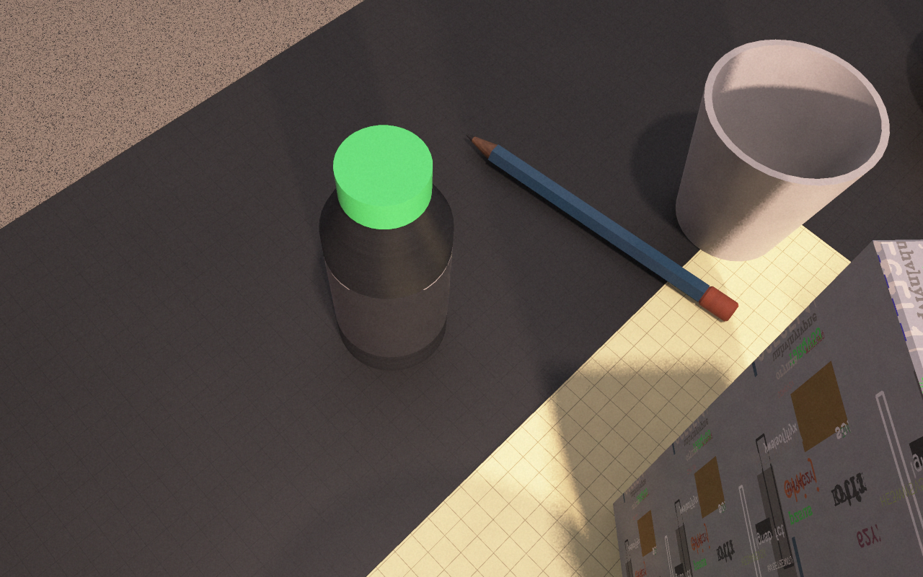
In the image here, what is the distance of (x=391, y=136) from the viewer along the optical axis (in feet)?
0.809

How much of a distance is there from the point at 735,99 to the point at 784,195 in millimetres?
63

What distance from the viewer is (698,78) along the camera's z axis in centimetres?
41.2

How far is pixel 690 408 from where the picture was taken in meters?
0.328

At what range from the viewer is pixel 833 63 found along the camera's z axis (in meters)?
0.320

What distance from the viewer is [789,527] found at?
164 millimetres

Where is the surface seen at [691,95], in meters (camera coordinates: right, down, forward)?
(0.117, -0.098, 0.407)

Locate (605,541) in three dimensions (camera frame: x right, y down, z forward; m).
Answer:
(0.054, 0.095, 0.302)

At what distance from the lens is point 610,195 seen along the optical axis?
1.234 feet

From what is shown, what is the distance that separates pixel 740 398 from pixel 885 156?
0.269 m

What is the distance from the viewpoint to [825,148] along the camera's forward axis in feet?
1.111

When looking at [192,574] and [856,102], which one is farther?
[856,102]

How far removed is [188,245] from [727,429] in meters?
0.249

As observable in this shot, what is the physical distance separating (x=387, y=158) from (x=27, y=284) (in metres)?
0.193

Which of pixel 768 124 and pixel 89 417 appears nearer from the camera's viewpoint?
pixel 89 417

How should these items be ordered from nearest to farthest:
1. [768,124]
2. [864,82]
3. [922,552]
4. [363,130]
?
[922,552] < [363,130] < [864,82] < [768,124]

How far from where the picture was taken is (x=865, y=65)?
42.2 cm
